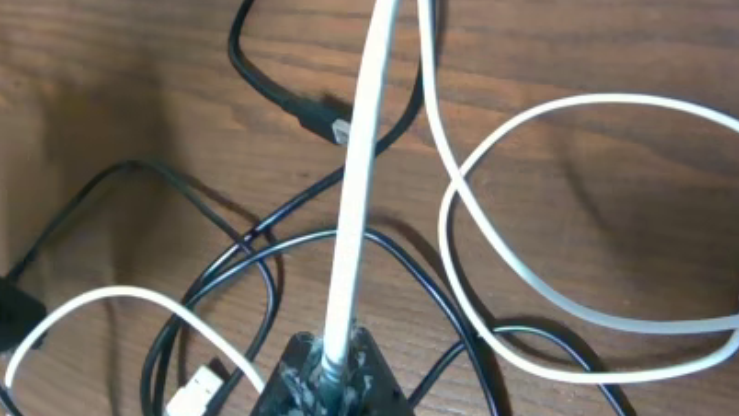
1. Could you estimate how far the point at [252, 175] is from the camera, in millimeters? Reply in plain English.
From the lens, the point at [252, 175] is about 264 mm away.
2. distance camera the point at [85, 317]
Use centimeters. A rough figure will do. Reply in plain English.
From the lens, the point at [85, 317] is about 27 cm away.
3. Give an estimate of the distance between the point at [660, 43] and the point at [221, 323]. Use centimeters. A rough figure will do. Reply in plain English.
Straight-line distance, the point at [660, 43] to the point at [221, 323]: 20 cm.
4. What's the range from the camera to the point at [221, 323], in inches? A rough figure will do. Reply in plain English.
The point at [221, 323] is at a depth of 10 in.
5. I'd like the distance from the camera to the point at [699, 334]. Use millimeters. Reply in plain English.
The distance from the camera to the point at [699, 334] is 195 mm.
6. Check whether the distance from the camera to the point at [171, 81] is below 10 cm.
nope
